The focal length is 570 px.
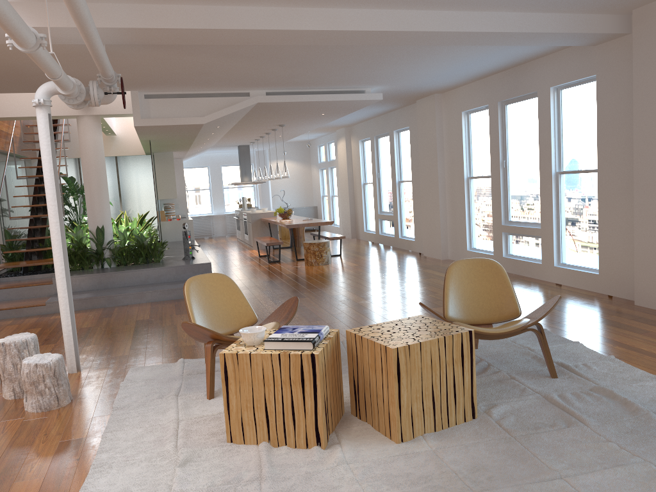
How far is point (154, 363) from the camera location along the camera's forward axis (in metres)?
4.69

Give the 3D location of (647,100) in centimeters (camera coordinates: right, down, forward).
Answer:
(294, -134, 522)

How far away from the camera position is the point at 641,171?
5361 millimetres

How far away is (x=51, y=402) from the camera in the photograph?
12.4ft

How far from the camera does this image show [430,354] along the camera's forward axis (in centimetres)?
303

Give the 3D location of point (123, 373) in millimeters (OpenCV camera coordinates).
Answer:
(-1616, 1004, 4484)

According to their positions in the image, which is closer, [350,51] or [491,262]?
[491,262]

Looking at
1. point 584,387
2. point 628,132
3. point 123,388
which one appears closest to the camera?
point 584,387

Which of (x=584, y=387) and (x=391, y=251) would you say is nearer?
(x=584, y=387)

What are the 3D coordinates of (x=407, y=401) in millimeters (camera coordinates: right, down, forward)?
(418, 817, 2975)

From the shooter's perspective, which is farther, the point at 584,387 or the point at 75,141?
the point at 75,141

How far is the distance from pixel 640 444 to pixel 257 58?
15.7 feet

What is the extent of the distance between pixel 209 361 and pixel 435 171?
21.1 feet

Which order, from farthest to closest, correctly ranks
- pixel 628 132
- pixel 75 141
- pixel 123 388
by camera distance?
pixel 75 141 > pixel 628 132 > pixel 123 388

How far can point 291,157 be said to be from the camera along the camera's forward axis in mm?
17332

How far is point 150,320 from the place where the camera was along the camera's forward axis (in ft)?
20.7

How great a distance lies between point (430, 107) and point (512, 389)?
657 cm

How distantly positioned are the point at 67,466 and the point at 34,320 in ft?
14.1

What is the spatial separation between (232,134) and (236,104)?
4.25 m

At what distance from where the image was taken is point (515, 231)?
24.9ft

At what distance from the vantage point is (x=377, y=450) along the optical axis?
9.56 feet

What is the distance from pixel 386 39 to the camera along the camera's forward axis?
5.08 m

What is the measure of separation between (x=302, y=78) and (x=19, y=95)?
4.01 metres
